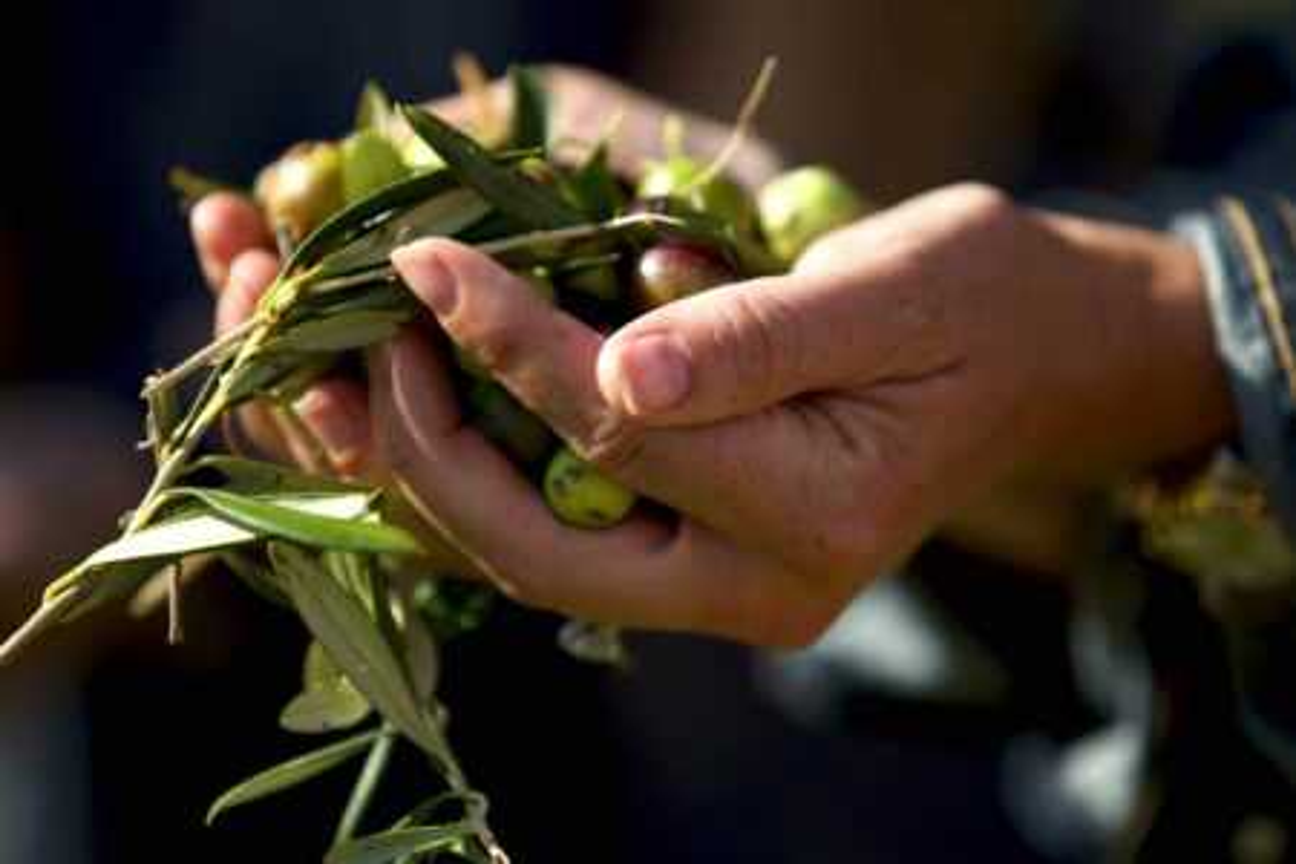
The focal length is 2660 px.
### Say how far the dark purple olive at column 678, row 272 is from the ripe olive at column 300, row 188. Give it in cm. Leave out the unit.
8.4

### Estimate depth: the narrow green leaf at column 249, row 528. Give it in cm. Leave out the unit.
47.1

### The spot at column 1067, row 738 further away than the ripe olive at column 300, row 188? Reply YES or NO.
YES

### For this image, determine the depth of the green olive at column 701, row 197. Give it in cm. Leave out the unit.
57.0

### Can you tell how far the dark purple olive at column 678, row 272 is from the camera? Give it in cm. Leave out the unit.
52.7

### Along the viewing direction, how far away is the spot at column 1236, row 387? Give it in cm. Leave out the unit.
61.0

